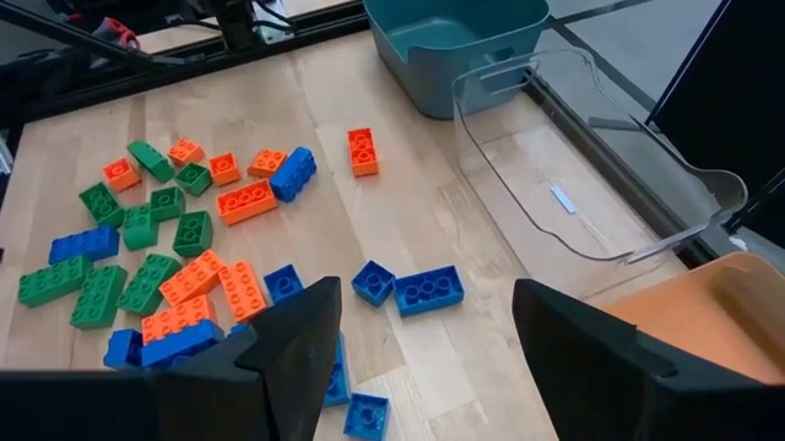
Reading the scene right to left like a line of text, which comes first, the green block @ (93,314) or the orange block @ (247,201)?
the orange block
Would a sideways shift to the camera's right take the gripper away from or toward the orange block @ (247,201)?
away from
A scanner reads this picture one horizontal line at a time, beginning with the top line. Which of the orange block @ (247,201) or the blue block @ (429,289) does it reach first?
the orange block
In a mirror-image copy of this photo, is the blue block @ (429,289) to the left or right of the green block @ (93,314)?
left
